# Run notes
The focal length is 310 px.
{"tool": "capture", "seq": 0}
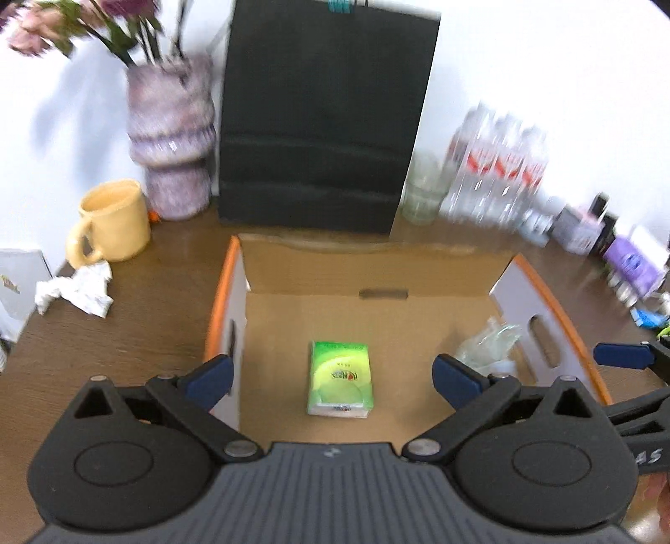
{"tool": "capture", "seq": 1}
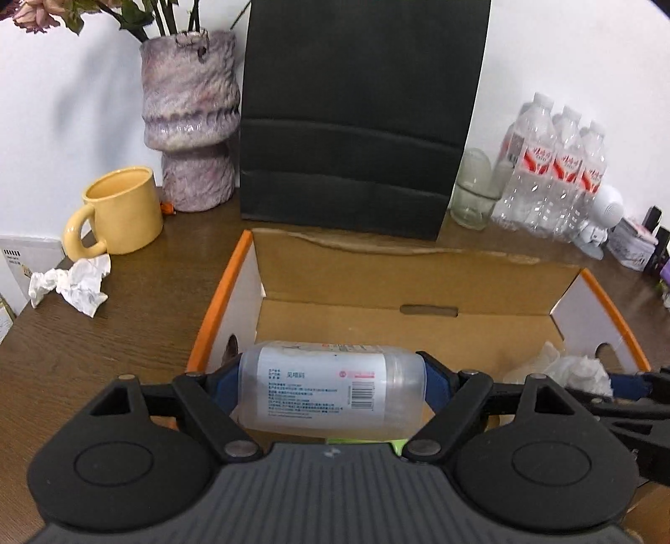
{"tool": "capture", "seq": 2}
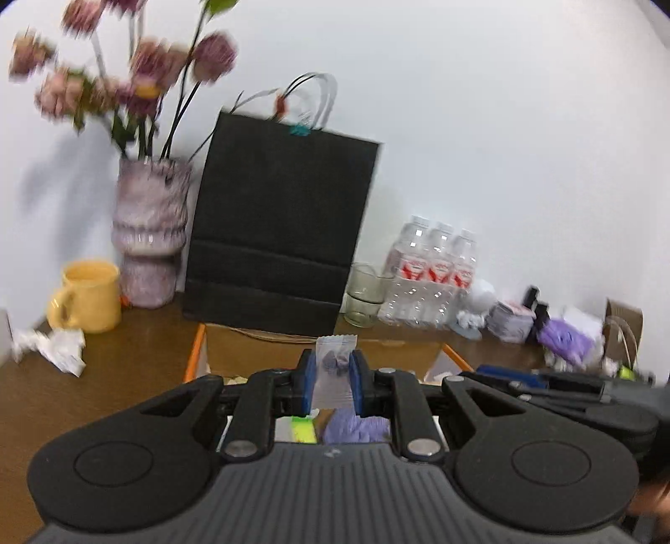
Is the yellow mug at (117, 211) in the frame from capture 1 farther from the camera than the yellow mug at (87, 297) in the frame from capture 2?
No
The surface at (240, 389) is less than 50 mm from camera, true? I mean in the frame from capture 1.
No
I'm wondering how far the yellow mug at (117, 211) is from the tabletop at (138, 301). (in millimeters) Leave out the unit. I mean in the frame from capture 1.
109
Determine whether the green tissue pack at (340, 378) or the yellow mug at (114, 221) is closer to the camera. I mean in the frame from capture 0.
green tissue pack
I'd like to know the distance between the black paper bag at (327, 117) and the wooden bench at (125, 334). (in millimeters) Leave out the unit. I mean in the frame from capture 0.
342
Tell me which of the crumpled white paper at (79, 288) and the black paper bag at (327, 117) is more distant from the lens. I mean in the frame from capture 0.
black paper bag
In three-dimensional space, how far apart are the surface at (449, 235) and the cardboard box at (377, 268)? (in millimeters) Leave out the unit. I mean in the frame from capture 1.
205
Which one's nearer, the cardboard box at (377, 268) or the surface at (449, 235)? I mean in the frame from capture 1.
cardboard box at (377, 268)
